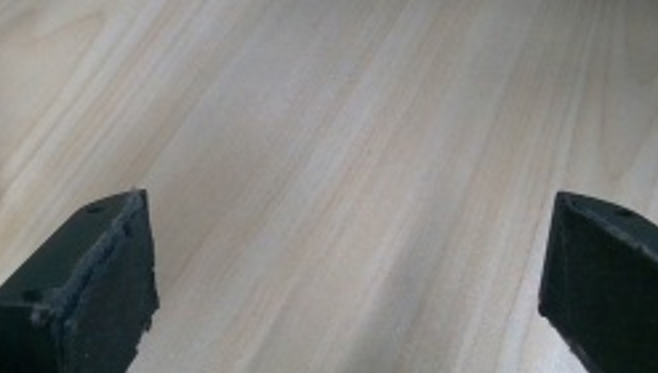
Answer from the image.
- Need depth of the spot at pixel (x=448, y=310) from the camera. Reply in plain English.
- 14.8 centimetres.
- In this photo, does the spot at pixel (x=158, y=38) lie less than 30 centimetres from the point the shot was taken from?
- yes
- How far off is the spot at pixel (x=411, y=238) from whoever took this picture? Reply in plain English.
- The camera is 15.7 centimetres from the spot at pixel (x=411, y=238).
- How far is the spot at pixel (x=198, y=278) from me, looking through this camera? Reply in plain English.
- Around 14.7 centimetres.
- depth of the spot at pixel (x=171, y=67)
Reply in plain English.
- Its depth is about 18.0 centimetres.
- I want to know how far the spot at pixel (x=494, y=219) is from the camera. Reply in plain English.
- It's about 16.1 centimetres away.
- What depth would a depth sensor at the camera report for the spot at pixel (x=22, y=235)? Reply in plain English.
- Around 14.9 centimetres.
